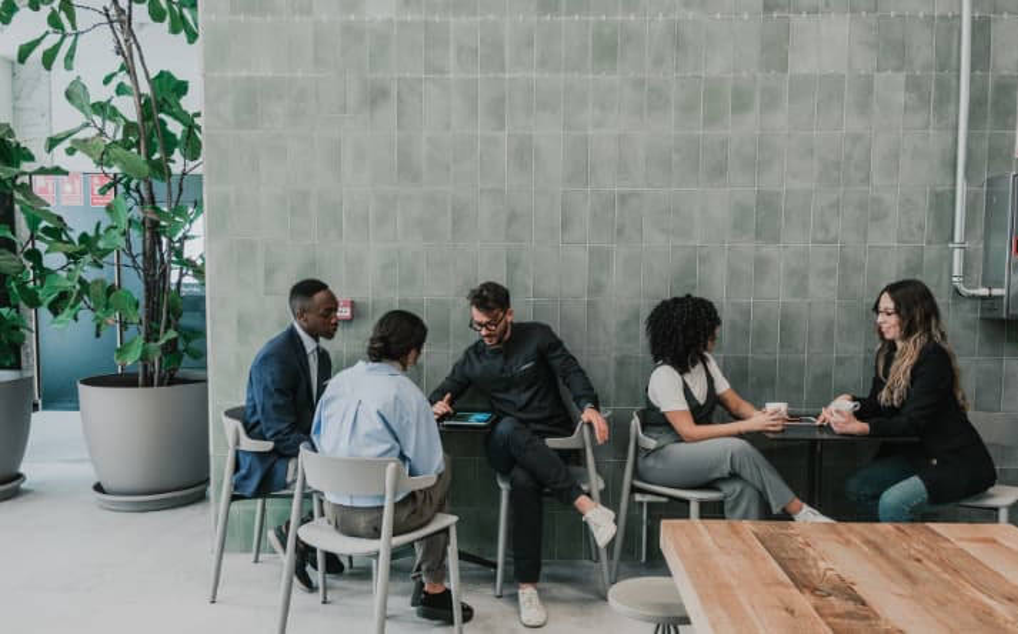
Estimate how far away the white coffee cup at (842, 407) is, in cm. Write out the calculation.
Edge pixels: (829, 403), (859, 408)
Real span ≈ 12.2 cm
Apparent span = √((859 − 829)² + (408 − 403)²) = 30 px
Focal length ≈ 780 px
Depth = focal length × real span ÷ apparent span = 780 × 12.2 ÷ 30 = 317.2 cm
